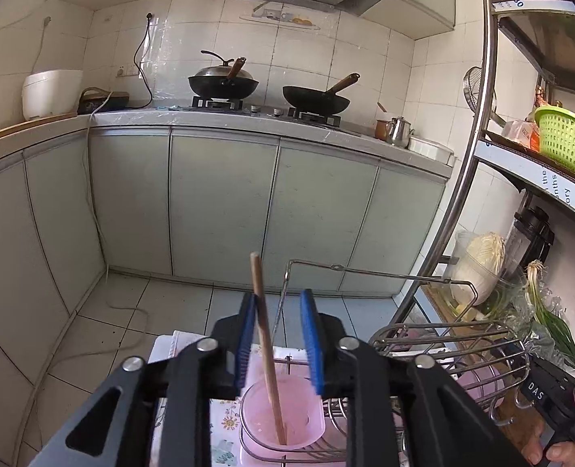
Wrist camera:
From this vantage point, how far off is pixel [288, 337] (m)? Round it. Roughly 0.98 m.
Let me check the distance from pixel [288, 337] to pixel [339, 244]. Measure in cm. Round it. Roughly 45 cm.
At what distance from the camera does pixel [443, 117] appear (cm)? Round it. Roughly 95 cm.
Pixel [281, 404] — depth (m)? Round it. Roughly 0.15 m.
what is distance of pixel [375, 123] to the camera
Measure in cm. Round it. Roughly 133 cm.
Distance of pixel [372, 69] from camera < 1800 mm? Yes.
